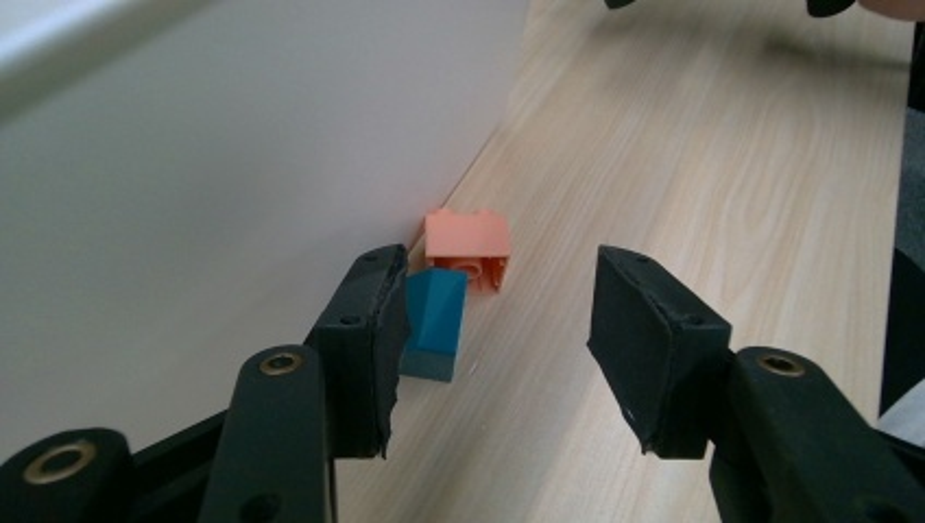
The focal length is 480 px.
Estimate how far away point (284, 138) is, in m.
0.106
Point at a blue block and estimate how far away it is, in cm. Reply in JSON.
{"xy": [435, 288], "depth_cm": 16.8}
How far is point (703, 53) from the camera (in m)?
0.302
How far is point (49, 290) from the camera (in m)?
0.073
